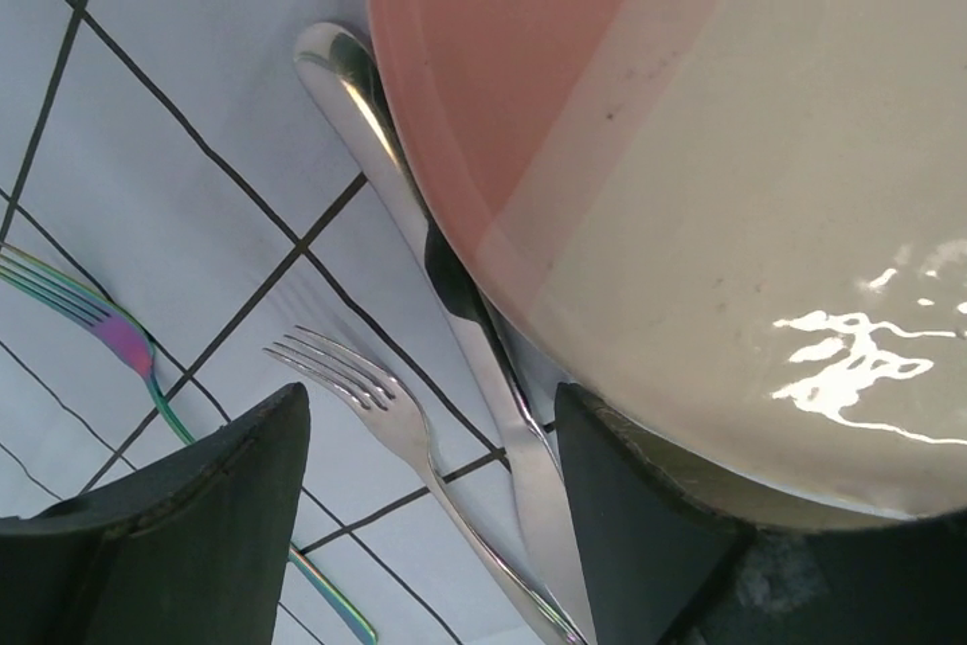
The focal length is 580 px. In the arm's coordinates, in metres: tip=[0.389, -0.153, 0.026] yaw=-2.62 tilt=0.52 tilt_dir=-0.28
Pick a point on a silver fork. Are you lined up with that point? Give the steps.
Silver fork: at (378, 397)
Spot straight below the gripper: (451, 364)
Error right in the image ≈ -0.024 m
Error up in the image ≈ -0.018 m
Image right, in the arm's axes = (cos(yaw), sin(yaw)) = (cos(-2.62), sin(-2.62)) = (-0.867, -0.498)
Image up, in the arm's axes = (-sin(yaw), cos(yaw)) = (0.498, -0.867)
Move = error right × image right + error up × image up = -0.024 × (-0.867, -0.498) + (-0.018) × (0.498, -0.867) = (0.012, 0.028) m
Goal = tip + move = (0.389, -0.153) + (0.012, 0.028) = (0.401, -0.125) m
Length of the move = √(0.012² + 0.028²) = 0.030 m
Lined up (within 0.02 m)? 0.030 ≥ 0.02, so no
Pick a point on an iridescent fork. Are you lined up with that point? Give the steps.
Iridescent fork: at (18, 276)
Spot straight below the gripper: (451, 364)
Error right in the image ≈ -0.149 m
Error up in the image ≈ 0.010 m
Image right, in the arm's axes = (cos(yaw), sin(yaw)) = (cos(-2.62), sin(-2.62)) = (-0.867, -0.498)
Image up, in the arm's axes = (-sin(yaw), cos(yaw)) = (0.498, -0.867)
Move = error right × image right + error up × image up = -0.149 × (-0.867, -0.498) + 0.010 × (0.498, -0.867) = (0.134, 0.066) m
Goal = tip + move = (0.389, -0.153) + (0.134, 0.066) = (0.523, -0.087) m
Length of the move = √(0.134² + 0.066²) = 0.149 m
Lined up (within 0.02 m)? 0.149 ≥ 0.02, so no
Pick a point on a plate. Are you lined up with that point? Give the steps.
Plate: at (709, 168)
Spot straight below the gripper: (451, 364)
Error right in the image ≈ 0.055 m
Error up in the image ≈ 0.061 m
Image right, in the arm's axes = (cos(yaw), sin(yaw)) = (cos(-2.62), sin(-2.62)) = (-0.867, -0.498)
Image up, in the arm's axes = (-sin(yaw), cos(yaw)) = (0.498, -0.867)
Move = error right × image right + error up × image up = 0.055 × (-0.867, -0.498) + 0.061 × (0.498, -0.867) = (-0.017, -0.080) m
Goal = tip + move = (0.389, -0.153) + (-0.017, -0.080) = (0.372, -0.233) m
Length of the move = √((-0.017)² + (-0.080)²) = 0.082 m
Lined up (within 0.02 m)? 0.082 ≥ 0.02, so no
